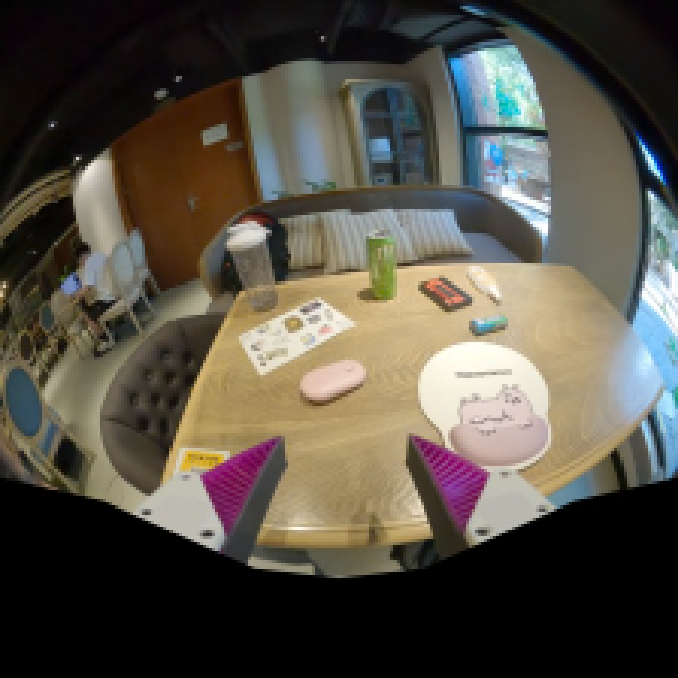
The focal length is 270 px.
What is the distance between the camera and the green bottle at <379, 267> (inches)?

Roughly 21.3 inches from the viewpoint.

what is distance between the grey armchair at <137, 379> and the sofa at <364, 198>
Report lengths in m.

Somewhere around 1.474 metres.

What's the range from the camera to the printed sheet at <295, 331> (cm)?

Maybe 54.4 centimetres.

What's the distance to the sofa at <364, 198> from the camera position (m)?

Its depth is about 1.432 metres.

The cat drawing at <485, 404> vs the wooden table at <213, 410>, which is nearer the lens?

I'd say the cat drawing.

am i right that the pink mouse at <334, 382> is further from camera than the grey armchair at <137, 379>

no

